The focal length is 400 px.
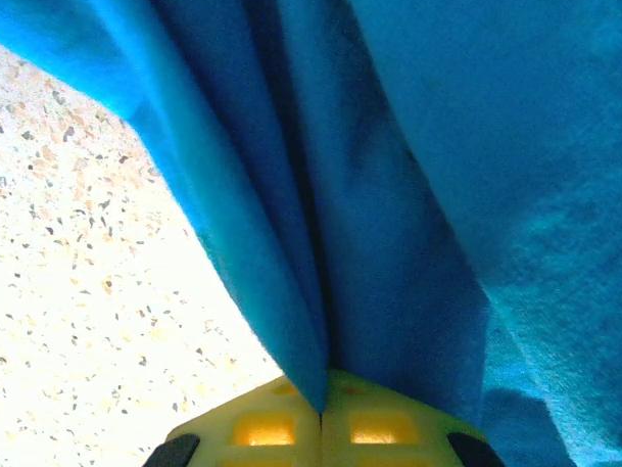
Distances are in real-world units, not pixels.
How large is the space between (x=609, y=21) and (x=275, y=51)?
0.061 metres

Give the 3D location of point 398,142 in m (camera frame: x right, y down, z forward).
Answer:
(0.019, -0.019, 0.086)

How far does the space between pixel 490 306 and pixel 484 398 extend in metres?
0.023

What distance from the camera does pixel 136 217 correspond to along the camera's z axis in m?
0.108

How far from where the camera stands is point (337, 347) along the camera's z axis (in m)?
0.093

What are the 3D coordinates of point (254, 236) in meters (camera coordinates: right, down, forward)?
(-0.011, 0.001, 0.079)

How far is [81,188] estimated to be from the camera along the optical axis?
0.110 m

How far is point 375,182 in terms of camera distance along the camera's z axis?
0.087 metres

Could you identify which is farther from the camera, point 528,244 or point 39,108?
point 39,108

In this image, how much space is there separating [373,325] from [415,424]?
0.028 m

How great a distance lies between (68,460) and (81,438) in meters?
0.012

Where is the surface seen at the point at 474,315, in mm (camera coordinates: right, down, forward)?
(37, 19, 90)

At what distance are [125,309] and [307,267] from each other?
0.062 meters

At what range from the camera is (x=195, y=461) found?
5.6 centimetres

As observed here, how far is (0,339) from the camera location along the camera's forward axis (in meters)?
0.131

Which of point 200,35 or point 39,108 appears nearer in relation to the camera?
point 200,35

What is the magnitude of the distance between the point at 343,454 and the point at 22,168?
114 mm

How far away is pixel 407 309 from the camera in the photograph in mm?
91

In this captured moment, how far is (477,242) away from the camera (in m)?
0.083

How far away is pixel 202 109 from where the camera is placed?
0.269ft

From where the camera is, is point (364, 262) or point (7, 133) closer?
point (364, 262)
